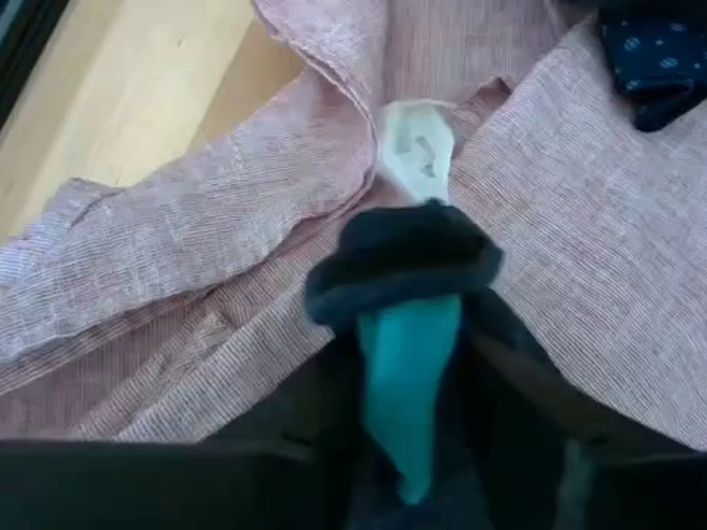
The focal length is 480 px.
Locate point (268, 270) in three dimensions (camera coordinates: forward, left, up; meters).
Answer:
(0.130, 0.023, -0.001)

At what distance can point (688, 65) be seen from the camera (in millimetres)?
161

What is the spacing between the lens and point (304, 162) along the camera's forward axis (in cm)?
14.9

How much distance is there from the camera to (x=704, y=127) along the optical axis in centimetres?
17.4

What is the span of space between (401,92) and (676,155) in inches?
4.08

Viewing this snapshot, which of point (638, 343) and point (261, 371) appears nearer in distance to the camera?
point (261, 371)

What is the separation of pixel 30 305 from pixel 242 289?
1.97 inches

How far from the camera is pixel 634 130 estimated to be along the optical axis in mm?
165

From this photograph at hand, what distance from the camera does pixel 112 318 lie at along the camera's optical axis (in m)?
0.117

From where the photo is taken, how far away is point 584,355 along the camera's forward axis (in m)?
0.132

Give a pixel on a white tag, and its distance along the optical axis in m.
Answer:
[417, 145], 0.152 m

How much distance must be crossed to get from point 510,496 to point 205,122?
204 mm

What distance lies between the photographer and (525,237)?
14.2 centimetres

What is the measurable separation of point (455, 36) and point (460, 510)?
17.8 centimetres

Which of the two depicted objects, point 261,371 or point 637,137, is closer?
point 261,371

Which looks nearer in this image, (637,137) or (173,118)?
(637,137)

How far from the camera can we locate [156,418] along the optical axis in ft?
0.338

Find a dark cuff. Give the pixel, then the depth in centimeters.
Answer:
(408, 258), 8.9 centimeters

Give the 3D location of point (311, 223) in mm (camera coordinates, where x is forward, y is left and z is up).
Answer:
(139, 12, 12)
